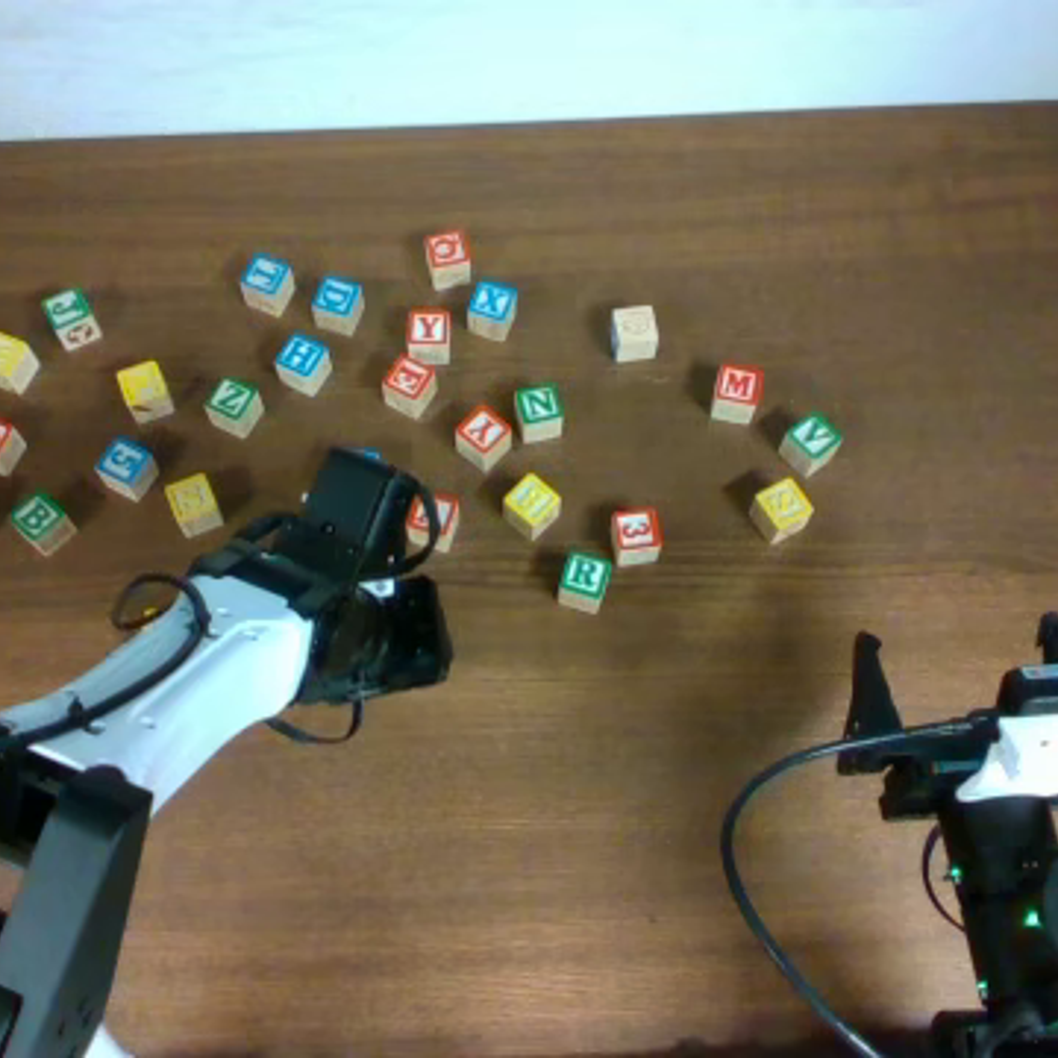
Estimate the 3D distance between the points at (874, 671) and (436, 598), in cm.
26.3
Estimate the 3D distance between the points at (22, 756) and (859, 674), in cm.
47.7
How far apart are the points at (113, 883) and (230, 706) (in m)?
0.135
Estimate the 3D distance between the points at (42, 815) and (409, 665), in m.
0.355
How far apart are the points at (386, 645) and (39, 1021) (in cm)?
37.4
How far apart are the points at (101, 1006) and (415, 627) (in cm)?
36.4
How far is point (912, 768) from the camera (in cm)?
70.3
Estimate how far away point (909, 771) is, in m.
0.704
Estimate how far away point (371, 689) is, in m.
0.826
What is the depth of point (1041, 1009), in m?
0.626
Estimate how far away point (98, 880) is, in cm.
45.0
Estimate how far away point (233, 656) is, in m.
0.583
